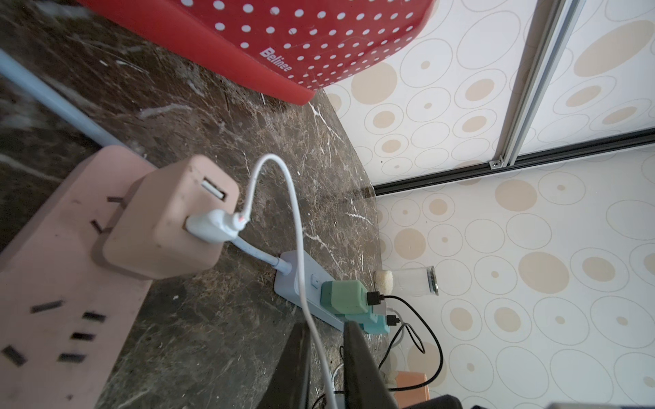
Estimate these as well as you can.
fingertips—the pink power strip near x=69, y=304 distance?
Roughly 9.6 cm.

